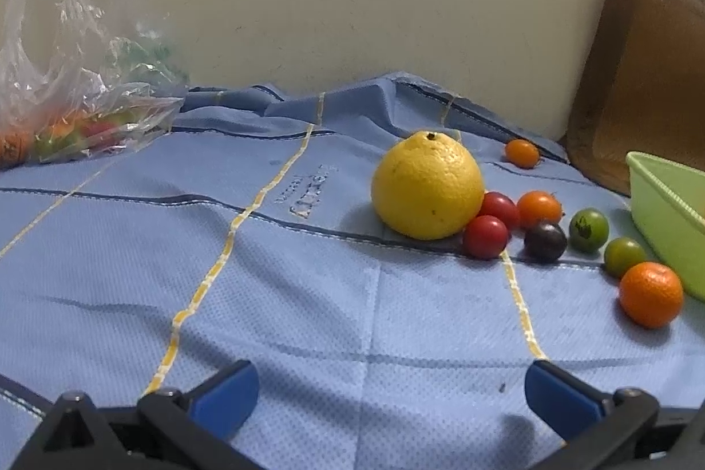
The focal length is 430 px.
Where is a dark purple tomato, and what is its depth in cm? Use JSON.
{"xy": [546, 241], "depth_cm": 24.3}
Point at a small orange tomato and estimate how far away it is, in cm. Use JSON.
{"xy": [522, 153], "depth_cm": 40.5}
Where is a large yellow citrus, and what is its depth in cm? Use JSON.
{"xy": [428, 185], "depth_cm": 22.2}
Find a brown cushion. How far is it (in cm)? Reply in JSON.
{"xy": [673, 73], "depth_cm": 41.5}
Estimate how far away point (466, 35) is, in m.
0.419
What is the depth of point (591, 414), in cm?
9.5
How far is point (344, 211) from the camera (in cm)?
26.6
